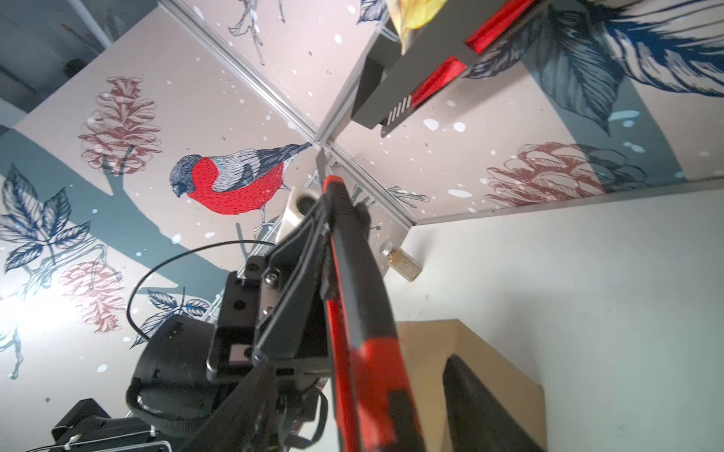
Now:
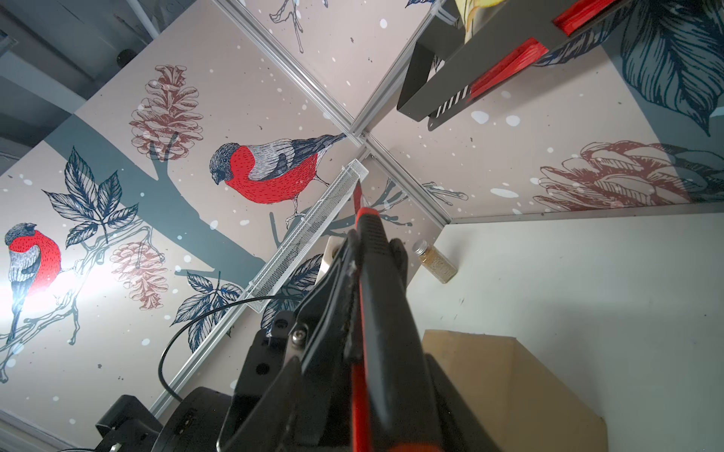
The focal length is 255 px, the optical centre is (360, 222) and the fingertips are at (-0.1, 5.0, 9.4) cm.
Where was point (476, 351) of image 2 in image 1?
[427, 336]
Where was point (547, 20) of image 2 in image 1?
[460, 41]
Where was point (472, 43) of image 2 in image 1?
[405, 59]
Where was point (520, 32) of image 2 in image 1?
[442, 50]
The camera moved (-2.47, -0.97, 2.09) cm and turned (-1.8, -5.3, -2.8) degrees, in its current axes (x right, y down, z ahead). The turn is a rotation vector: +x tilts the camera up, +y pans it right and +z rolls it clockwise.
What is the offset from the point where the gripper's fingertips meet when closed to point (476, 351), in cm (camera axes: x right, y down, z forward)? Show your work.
Match in image 1: (427, 336)
Lens distortion: small
Without the rotation = (427, 336) rotated by (1.8, 5.3, 2.8) degrees = (446, 333)
Disparity in x = 446 - 476 = -30 px
Pixels from centre = 446 - 360 = 86 px
Depth = (focal length · move right - pixels from centre · move ahead) / disparity = (255 · (-2.47) - 86 · 2.09) / (-30) = (-629.85 - 179.74) / (-30) = -809.59 / (-30) = 27.0 cm
Right of the camera ≈ 12.3 cm
Down from the camera ≈ 12.9 cm
From the fingertips = (right, down, depth) - fingertips = (12.3, 12.9, 27.0) - (-0.1, 5.0, 9.4) = (12.4, 7.9, 17.6) cm
Would the fingertips close on that exact spot? no
